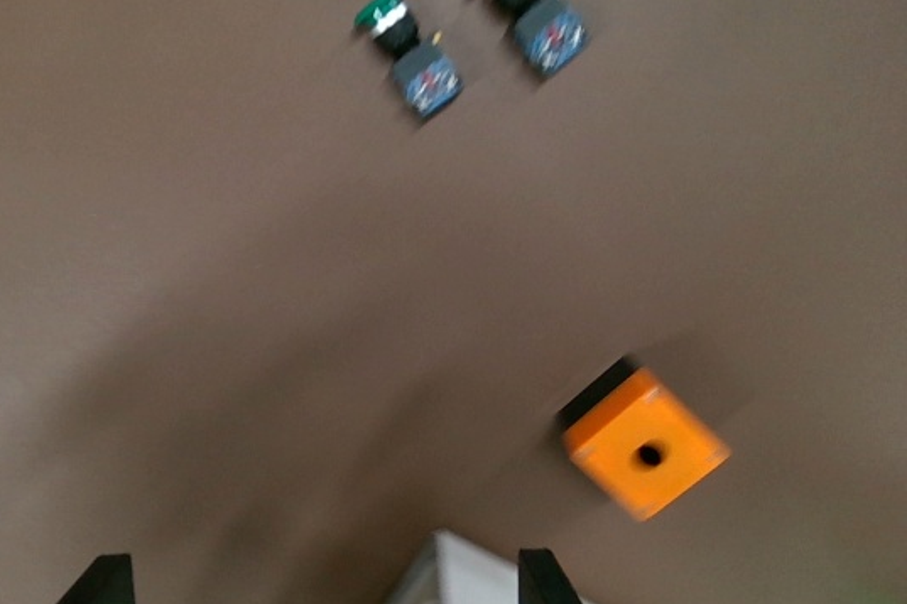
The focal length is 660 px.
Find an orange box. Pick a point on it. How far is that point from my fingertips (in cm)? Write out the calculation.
Where the fingertips would meet: pixel (327, 562), depth: about 16.4 cm
Orange box: pixel (630, 436), depth: about 45.2 cm
Forward = object depth - fingertip depth = 45.2 - 16.4 = 28.8 cm
Right of the fingertips: about 19.1 cm
Down from the fingertips: about 1.7 cm
Total distance = sqrt(forward^2 + right^2 + down^2) = sqrt(28.8^2 + 19.1^2 + 1.7^2) = 34.6 cm
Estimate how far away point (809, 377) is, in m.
0.492
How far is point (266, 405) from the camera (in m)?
0.533
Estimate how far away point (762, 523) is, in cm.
53.4
